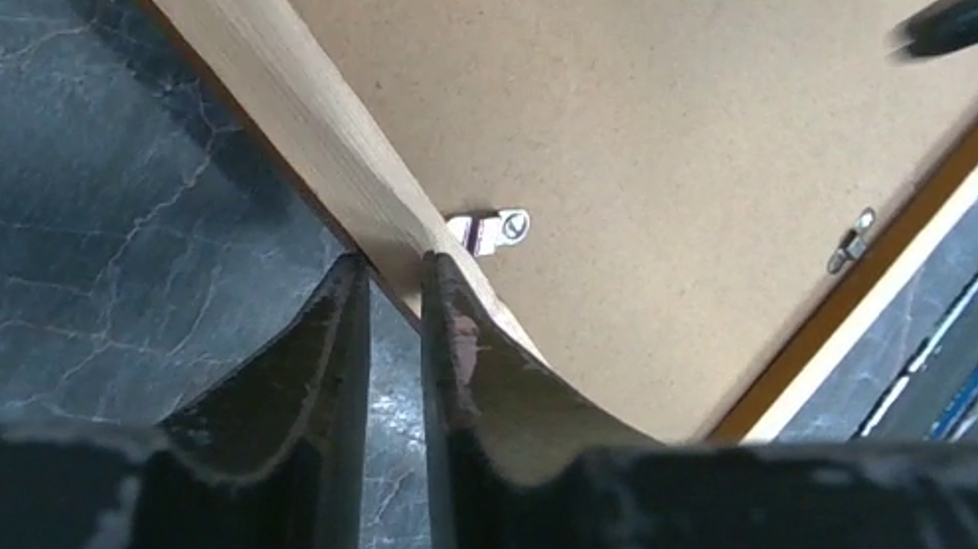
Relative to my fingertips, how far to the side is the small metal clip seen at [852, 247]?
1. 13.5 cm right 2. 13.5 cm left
1
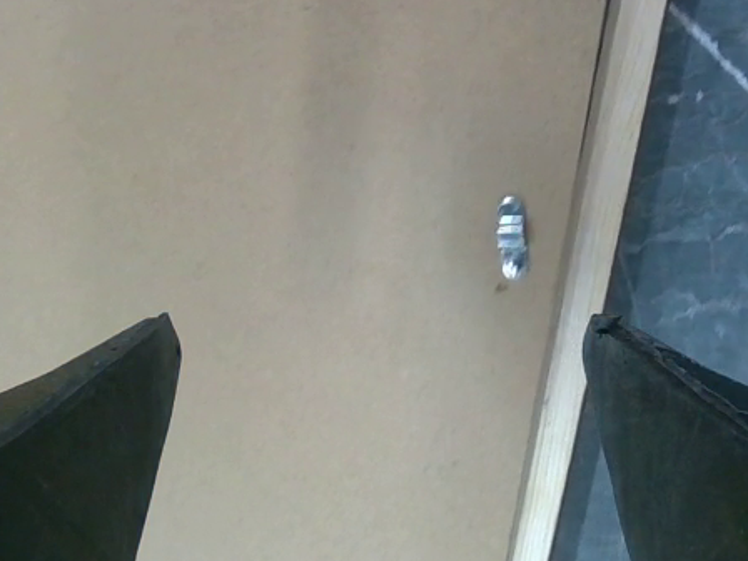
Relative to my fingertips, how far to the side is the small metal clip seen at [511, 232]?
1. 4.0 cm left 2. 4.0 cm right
2
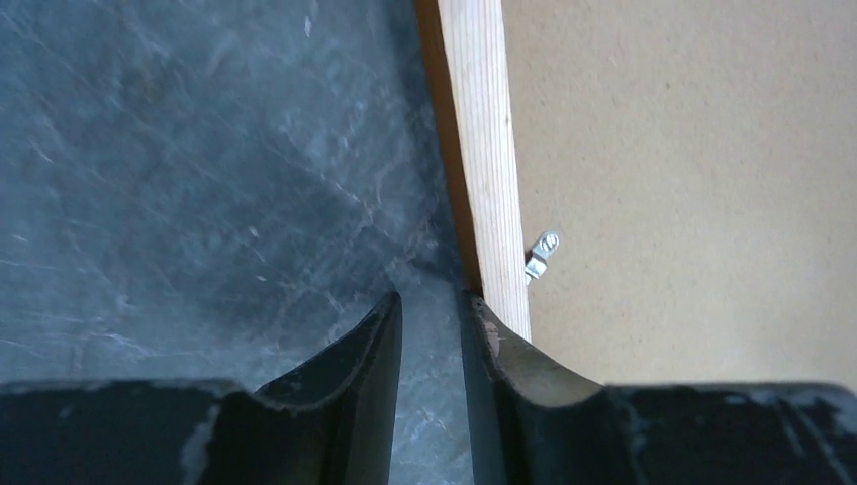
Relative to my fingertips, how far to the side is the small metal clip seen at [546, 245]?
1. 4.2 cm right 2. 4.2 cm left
1
